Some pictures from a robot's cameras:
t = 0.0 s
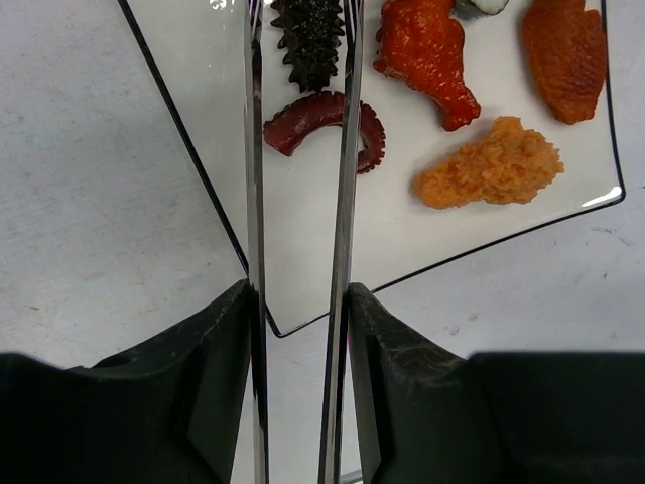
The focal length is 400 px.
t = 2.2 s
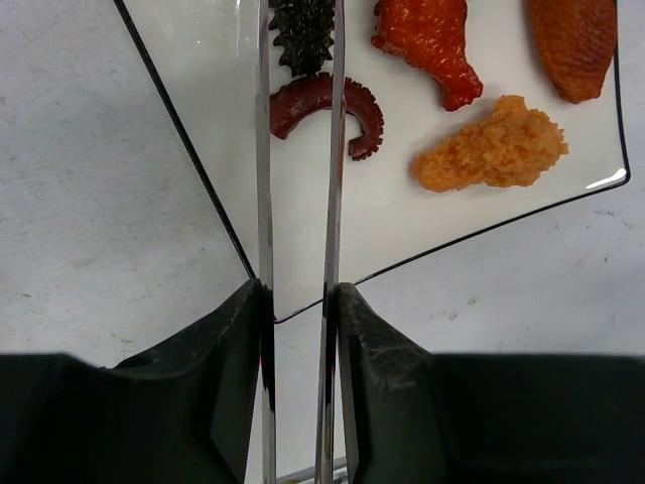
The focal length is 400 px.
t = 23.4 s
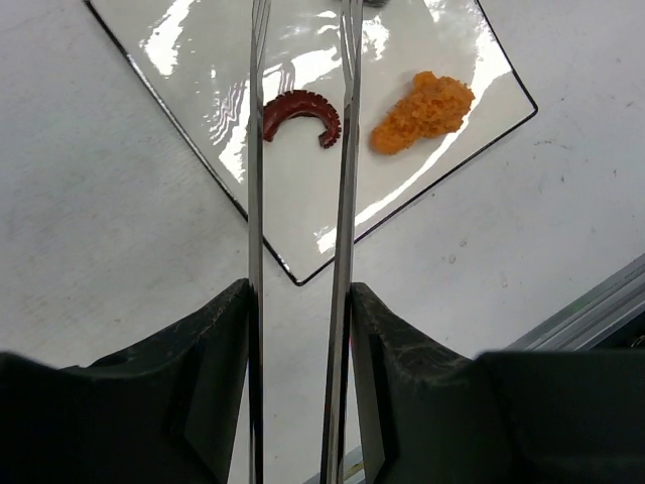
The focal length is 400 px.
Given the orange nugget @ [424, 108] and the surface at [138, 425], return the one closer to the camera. The surface at [138, 425].
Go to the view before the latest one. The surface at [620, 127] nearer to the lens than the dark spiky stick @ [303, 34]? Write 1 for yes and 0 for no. 0
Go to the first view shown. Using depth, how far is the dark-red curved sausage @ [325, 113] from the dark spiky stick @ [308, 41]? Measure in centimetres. 3.1 centimetres.
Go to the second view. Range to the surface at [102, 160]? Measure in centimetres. 19.2 centimetres.
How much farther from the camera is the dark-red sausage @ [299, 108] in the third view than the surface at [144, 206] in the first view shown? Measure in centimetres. 4.8 centimetres.
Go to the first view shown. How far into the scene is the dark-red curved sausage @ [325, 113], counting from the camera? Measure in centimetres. 18.2 centimetres.
